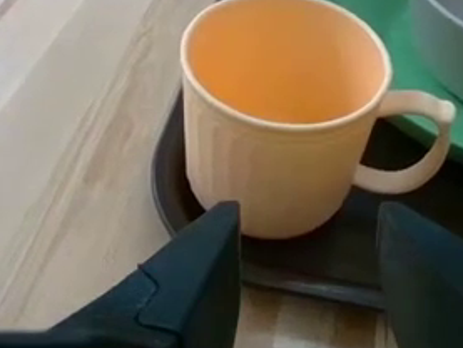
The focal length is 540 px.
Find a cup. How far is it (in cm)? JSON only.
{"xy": [288, 97], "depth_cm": 28.0}
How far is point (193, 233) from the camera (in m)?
0.089
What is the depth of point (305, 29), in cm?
25.4
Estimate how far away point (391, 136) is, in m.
0.321
